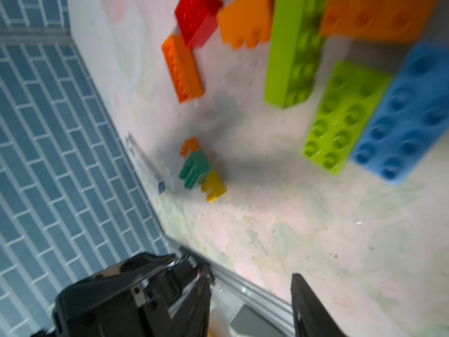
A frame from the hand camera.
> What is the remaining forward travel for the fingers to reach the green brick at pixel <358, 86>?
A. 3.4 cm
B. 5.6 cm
B
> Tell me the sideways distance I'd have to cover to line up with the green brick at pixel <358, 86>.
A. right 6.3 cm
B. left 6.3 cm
A
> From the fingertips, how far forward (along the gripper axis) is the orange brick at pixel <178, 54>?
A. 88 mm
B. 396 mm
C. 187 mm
C
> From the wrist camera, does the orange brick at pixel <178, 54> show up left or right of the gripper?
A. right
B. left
B
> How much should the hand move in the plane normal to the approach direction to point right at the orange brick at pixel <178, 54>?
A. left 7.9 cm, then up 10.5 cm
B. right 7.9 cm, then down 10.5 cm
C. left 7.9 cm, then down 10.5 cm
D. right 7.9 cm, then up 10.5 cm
A
